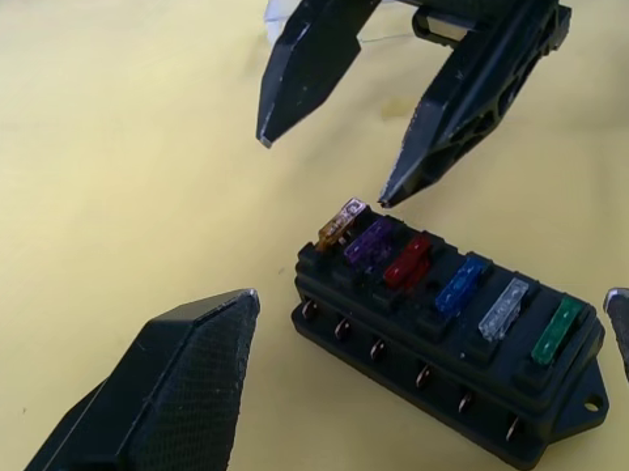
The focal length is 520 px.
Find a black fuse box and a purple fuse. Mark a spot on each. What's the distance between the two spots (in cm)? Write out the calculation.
Black fuse box: pixel (515, 403), depth ~ 14.4 cm
Purple fuse: pixel (370, 249), depth ~ 17.3 cm
Difference across the image ~ 6.0 cm
Depth difference = 17.3 - 14.4 = 2.9 cm
Total distance = sqrt(difference across the image**2 + depth difference**2) = sqrt(6.0**2 + 2.9**2) = 6.7 cm
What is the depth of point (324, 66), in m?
0.183
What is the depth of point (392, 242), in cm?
17.5
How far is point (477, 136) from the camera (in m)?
0.169
